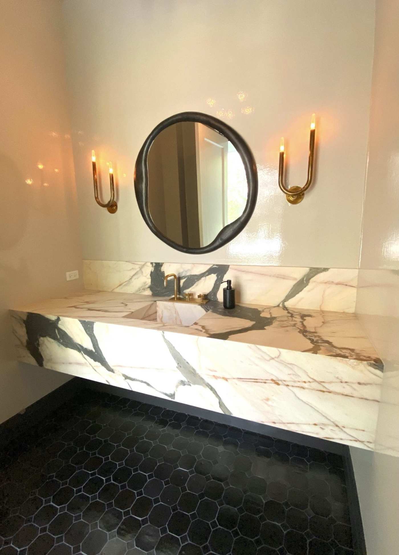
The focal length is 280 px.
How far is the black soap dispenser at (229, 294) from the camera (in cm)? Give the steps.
Endpoints: (229, 279), (228, 309)
True size: about 17.3 cm
Apparent size = sqrt((229 - 228)^2 + (309 - 279)^2) = 30 px
Distance = focal length * true size / apparent size = 280 * 17.3 / 30 = 161.5 cm
